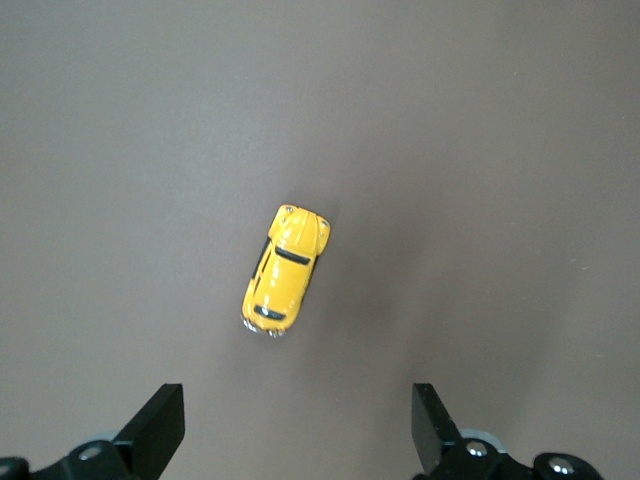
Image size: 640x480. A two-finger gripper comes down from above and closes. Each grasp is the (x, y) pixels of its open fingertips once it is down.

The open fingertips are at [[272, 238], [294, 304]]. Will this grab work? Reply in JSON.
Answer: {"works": false, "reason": "too_narrow"}

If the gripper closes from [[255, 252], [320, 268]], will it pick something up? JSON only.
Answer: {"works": true}

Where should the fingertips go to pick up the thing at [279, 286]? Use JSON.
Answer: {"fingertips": [[248, 257], [318, 285]]}

